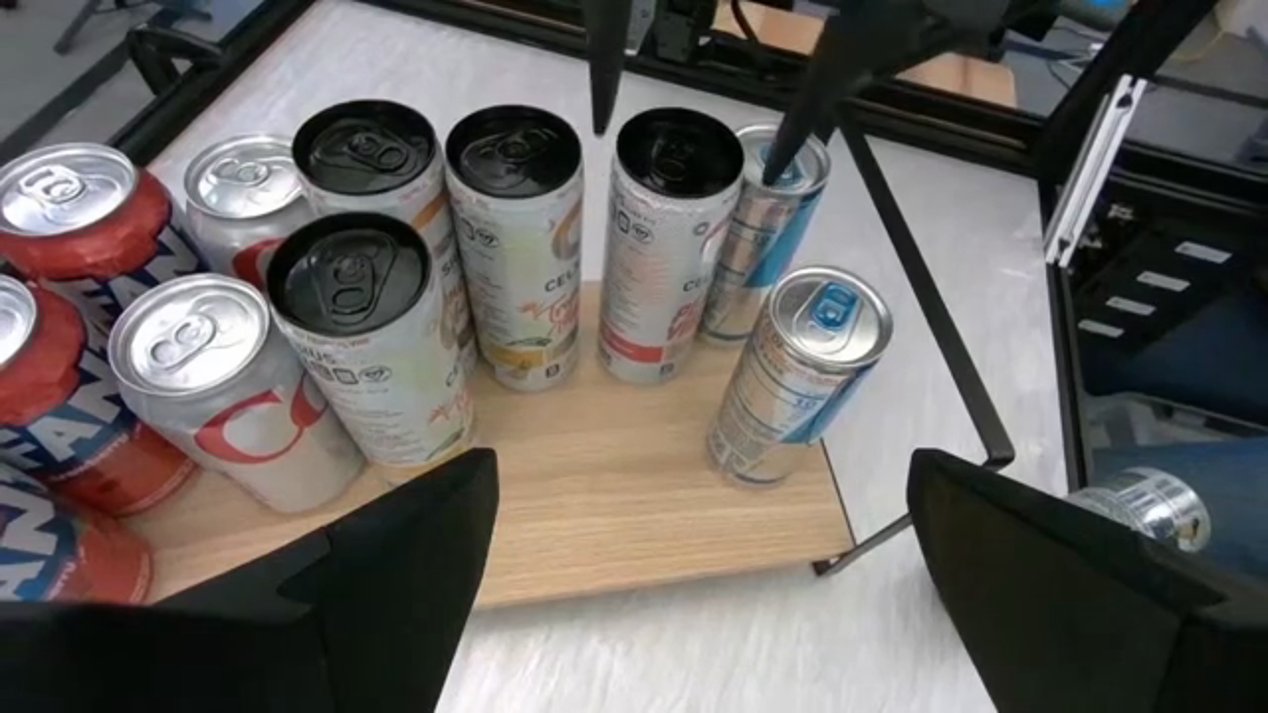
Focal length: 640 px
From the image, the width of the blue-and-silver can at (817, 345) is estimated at 5.0 cm.
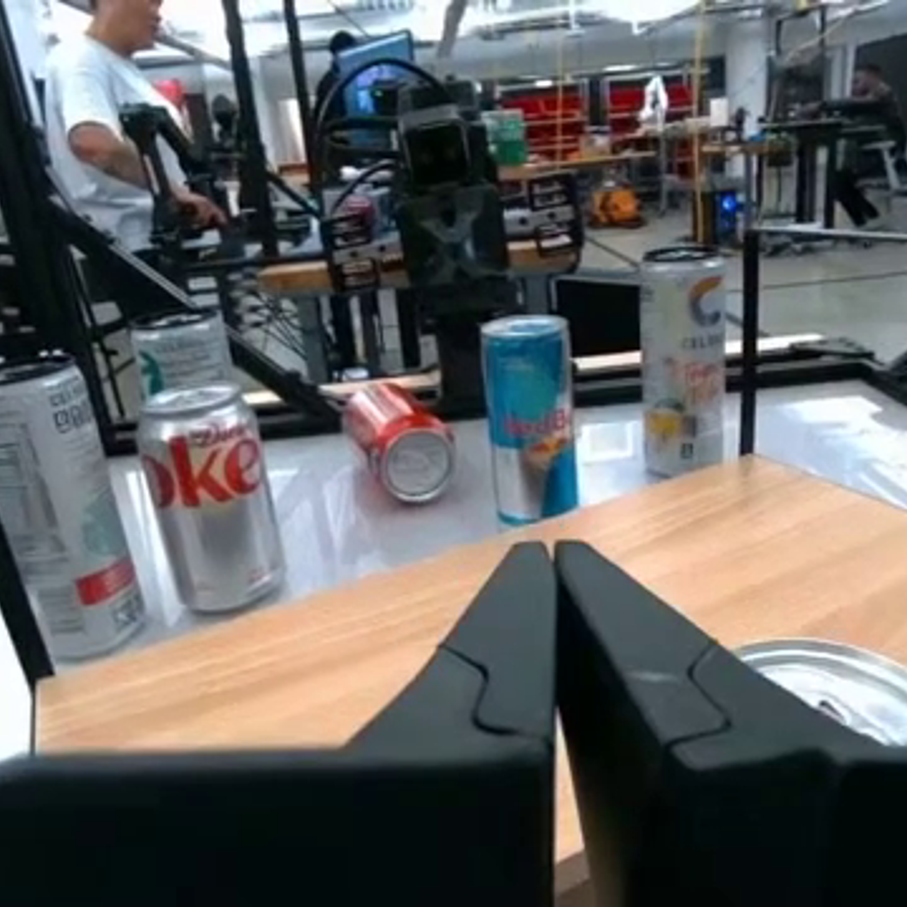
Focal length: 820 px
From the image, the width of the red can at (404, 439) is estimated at 5.6 cm.
